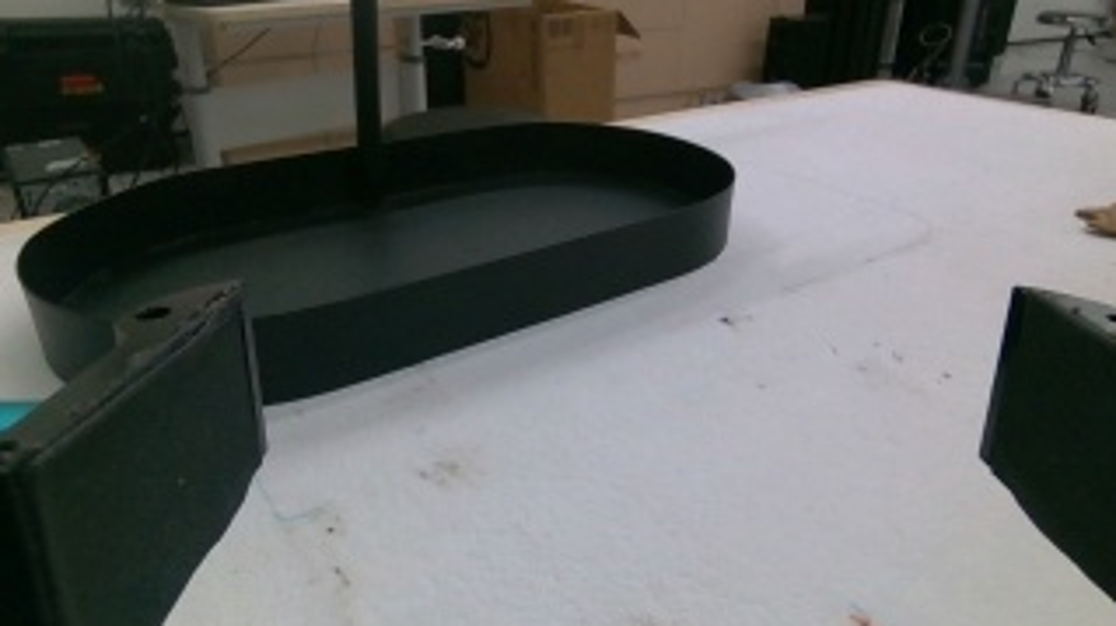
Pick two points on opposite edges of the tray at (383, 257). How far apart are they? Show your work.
True size ≈ 25.4 cm
Opposite edges: (32, 317), (731, 211)
Apparent size = √((731 − 32)² + (317 − 211)²) = 707 px
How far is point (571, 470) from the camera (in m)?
0.202
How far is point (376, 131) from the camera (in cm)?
36.4
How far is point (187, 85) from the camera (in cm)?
165.9
